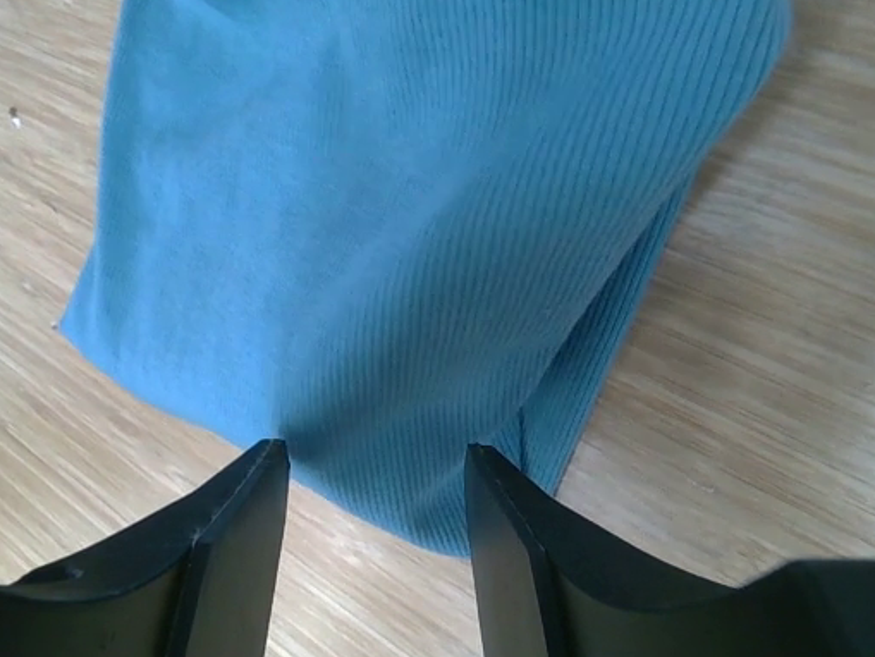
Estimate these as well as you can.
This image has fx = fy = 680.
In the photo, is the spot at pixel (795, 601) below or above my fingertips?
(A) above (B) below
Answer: (B)
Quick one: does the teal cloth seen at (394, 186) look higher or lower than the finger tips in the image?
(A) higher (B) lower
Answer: (A)
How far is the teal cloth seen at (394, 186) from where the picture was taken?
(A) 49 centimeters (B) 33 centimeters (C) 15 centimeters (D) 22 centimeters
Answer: (C)
